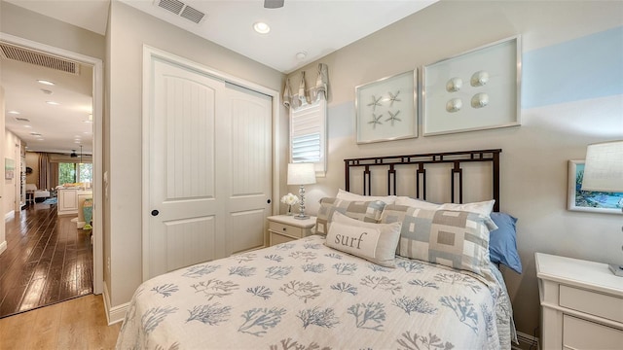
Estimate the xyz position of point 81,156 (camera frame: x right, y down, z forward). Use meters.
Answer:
(-11.47, -0.95, 11.88)

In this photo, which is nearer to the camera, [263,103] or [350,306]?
[350,306]

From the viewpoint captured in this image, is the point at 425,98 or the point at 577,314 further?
the point at 425,98

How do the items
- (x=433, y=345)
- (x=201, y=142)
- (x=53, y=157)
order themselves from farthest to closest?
1. (x=53, y=157)
2. (x=201, y=142)
3. (x=433, y=345)

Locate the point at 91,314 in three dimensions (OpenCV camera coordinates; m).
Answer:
(-1.92, 1.22, 2.08)

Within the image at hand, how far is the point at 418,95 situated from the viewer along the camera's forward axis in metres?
2.12

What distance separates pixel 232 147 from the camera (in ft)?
9.20

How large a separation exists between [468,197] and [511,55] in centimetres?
105

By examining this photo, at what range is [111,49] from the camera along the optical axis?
6.40 feet

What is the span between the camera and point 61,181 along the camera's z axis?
40.9ft

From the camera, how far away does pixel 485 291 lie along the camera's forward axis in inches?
46.8

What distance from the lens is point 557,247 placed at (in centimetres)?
151

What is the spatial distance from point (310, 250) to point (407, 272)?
27.1 inches

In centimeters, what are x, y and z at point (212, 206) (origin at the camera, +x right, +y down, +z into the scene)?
(-109, 35, 262)

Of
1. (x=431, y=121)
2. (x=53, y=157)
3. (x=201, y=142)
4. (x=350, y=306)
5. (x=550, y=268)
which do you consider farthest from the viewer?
(x=53, y=157)

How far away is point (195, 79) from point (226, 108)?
1.37 ft

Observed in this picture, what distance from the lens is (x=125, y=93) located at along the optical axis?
2021mm

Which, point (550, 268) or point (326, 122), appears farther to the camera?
point (326, 122)

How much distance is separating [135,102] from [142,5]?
830 mm

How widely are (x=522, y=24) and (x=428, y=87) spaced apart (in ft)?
2.18

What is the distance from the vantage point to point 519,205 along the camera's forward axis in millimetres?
1644

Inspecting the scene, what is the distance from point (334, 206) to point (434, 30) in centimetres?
175

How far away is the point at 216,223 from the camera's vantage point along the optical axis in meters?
2.65
